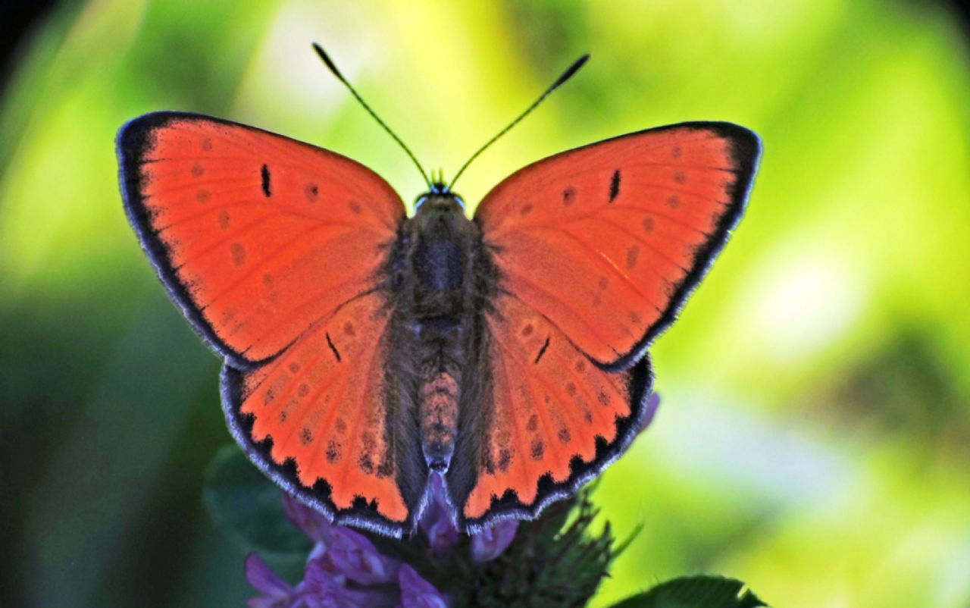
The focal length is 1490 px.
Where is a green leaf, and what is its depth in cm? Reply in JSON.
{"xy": [250, 507], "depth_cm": 9.7}
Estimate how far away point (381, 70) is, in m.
0.13
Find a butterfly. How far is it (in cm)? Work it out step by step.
Position in the image: (432, 303)
Edge pixels: (170, 294), (679, 308)
Span in the image = √((679 − 170)² + (308 − 294)²) = 509 px
Actual span ≈ 2.7 cm
Depth = focal length × actual span ÷ span in the image = 1490 × 2.7 ÷ 509 = 7.9 cm
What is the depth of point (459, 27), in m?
0.13
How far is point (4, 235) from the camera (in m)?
0.12
